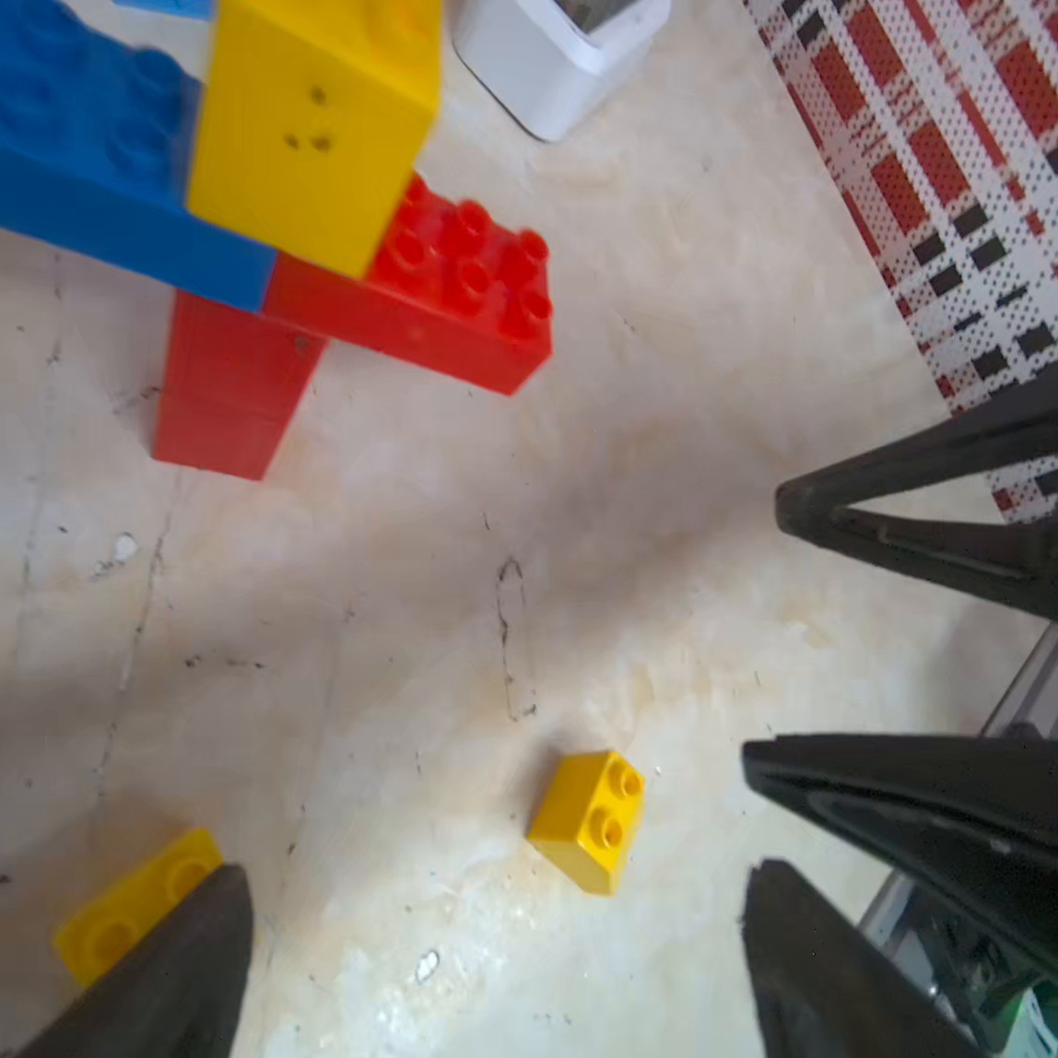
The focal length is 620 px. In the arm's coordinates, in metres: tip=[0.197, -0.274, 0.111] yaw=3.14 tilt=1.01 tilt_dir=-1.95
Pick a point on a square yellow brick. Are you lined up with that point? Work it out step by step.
Square yellow brick: at (319, 101)
Going straight down, the gripper lands at: (317, 882)
Error right in the image ≈ -0.048 m
Error up in the image ≈ 0.101 m
Image right, in the arm's axes = (cos(yaw), sin(yaw)) = (cos(3.14), sin(3.14)) = (-1.000, 0.002)
Image up, in the arm's axes = (-sin(yaw), cos(yaw)) = (-0.002, -1.000)
Move = error right × image right + error up × image up = -0.048 × (-1.000, 0.002) + 0.101 × (-0.002, -1.000) = (0.048, -0.101) m
New position = tip + move = (0.197, -0.274) + (0.048, -0.101) = (0.245, -0.375) m
Length of the move = √(0.048² + (-0.101)²) = 0.112 m
Lined up (within 0.02 m)? 0.112 ≥ 0.02, so no
